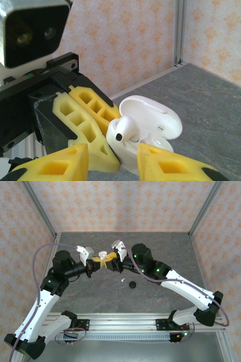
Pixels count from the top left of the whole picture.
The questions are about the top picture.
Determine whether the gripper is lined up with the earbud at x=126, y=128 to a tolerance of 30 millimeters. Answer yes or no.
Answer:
Yes.
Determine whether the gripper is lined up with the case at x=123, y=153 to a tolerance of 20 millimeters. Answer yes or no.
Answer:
Yes.
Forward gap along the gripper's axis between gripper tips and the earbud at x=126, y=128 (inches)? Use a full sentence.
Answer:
The forward offset of the earbud at x=126, y=128 from the gripper's fingertips along the approach axis is 0.2 inches.
